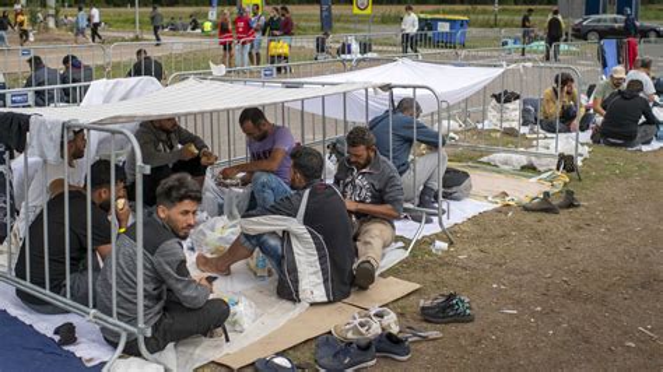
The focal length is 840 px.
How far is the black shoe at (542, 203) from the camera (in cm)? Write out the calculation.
Edges: (521, 207), (557, 207)
Real size across the line of sight ≈ 37.2 cm
Apparent size = 557 − 521 = 36 px
Distance = focal length × real size ÷ apparent size = 840 × 37.2 ÷ 36 = 868.0 cm
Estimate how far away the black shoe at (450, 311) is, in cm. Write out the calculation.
Edges: (420, 314), (472, 309)
Real size across the line of sight ≈ 35.6 cm
Apparent size = √((472 − 420)² + (314 − 309)²) = 52 px
Distance = focal length × real size ÷ apparent size = 840 × 35.6 ÷ 52 = 575.1 cm
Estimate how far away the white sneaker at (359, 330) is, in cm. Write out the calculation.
Edges: (331, 332), (381, 327)
Real size across the line of sight ≈ 30.7 cm
Apparent size = √((381 − 331)² + (332 − 327)²) = 50 px
Distance = focal length × real size ÷ apparent size = 840 × 30.7 ÷ 50 = 515.8 cm
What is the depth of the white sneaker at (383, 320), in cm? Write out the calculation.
Edges: (358, 312), (400, 331)
Real size across the line of sight ≈ 29.4 cm
Apparent size = √((400 − 358)² + (331 − 312)²) = 46 px
Distance = focal length × real size ÷ apparent size = 840 × 29.4 ÷ 46 = 536.9 cm
